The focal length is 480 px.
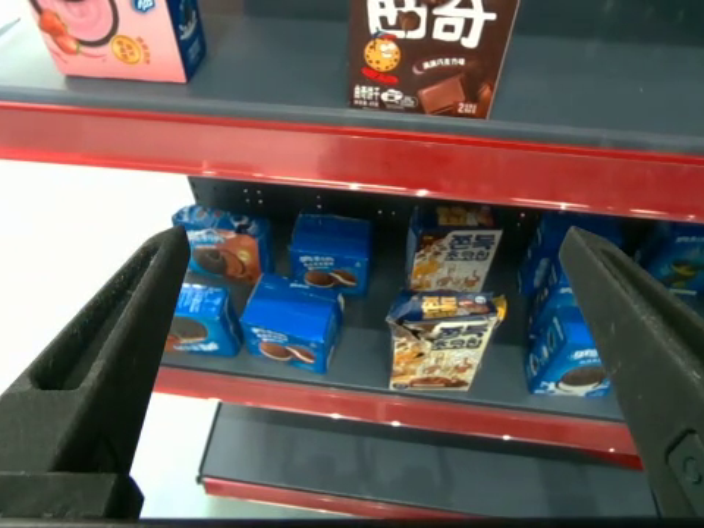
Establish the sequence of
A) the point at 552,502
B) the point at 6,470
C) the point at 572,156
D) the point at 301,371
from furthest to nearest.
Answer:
the point at 552,502 > the point at 301,371 > the point at 572,156 > the point at 6,470

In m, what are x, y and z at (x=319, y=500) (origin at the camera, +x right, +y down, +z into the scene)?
(-0.067, 0.472, 0.947)

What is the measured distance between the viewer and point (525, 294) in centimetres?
71.0

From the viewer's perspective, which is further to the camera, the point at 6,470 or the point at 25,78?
the point at 25,78

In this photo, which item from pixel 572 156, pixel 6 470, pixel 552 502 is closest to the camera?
pixel 6 470

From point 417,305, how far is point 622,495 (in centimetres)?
73.1

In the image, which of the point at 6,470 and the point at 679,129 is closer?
the point at 6,470

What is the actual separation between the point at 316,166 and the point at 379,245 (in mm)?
454

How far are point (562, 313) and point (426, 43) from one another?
39.9 cm

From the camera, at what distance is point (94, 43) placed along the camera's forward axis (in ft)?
1.028

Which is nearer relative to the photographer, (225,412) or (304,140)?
(304,140)

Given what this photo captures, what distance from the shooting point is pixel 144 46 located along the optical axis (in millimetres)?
311

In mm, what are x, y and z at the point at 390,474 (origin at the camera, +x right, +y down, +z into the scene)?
(75, 419, 952)

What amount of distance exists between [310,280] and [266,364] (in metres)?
0.136

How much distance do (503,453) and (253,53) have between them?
90.6 centimetres

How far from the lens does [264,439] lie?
99.0 centimetres

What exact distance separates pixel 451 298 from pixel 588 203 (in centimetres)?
24.9

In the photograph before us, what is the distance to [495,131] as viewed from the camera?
29.6 cm

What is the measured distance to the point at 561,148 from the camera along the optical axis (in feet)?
0.957

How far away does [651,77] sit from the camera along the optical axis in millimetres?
343

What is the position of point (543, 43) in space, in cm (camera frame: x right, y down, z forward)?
(14.5, -16.8, 37.1)

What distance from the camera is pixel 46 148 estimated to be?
0.332m

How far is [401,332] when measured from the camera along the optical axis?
1.720 feet
